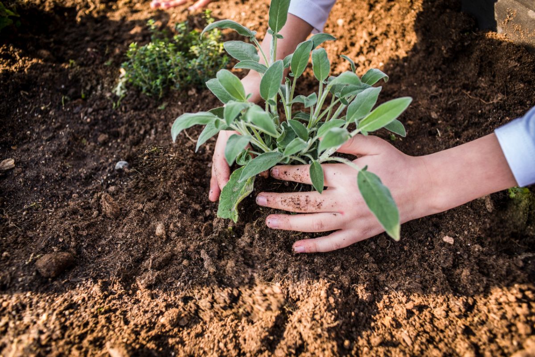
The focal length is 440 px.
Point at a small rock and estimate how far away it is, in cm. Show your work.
Position in the image: (54, 263)
Edge pixels: (37, 269), (74, 257)
Span in the image = √((74 - 37)² + (269 - 257)²) = 39 px
True span ≈ 3.6 cm
Distance = focal length · true span / span in the image = 440 · 3.6 / 39 = 40.6 cm
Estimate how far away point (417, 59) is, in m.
0.574
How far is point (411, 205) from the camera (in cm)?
41.3
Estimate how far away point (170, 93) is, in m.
0.597
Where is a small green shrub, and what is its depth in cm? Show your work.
Position in the image: (174, 59)
Edge pixels: (124, 73), (222, 46)
Span in the image = √((222 - 124)² + (73 - 46)²) = 102 px
True span ≈ 13.8 cm
Distance = focal length · true span / span in the image = 440 · 13.8 / 102 = 59.5 cm
